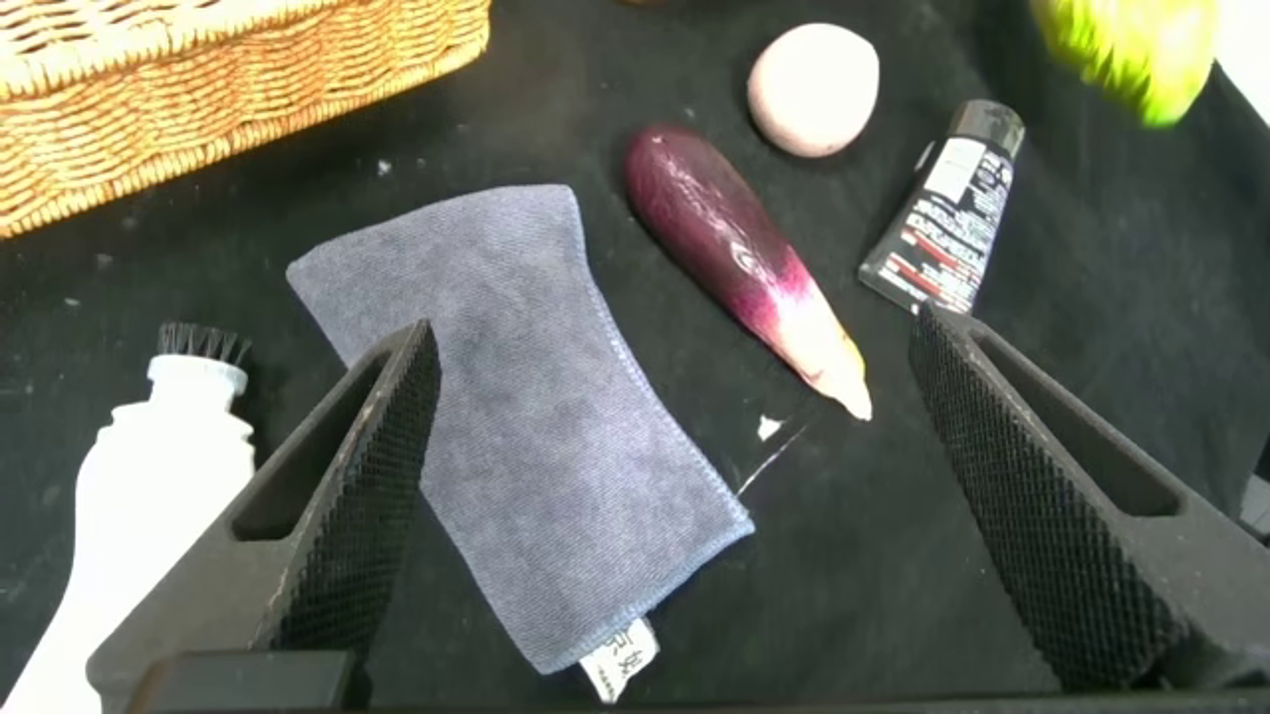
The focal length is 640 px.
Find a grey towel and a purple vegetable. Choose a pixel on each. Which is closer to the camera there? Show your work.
Grey towel: at (588, 508), depth ≈ 23.1 cm
Purple vegetable: at (695, 201), depth ≈ 28.1 cm
Comparison: 23.1 < 28.1
Closer to the camera: grey towel
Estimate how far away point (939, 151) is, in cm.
35.8
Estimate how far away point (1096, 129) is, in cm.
47.2
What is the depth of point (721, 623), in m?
0.258
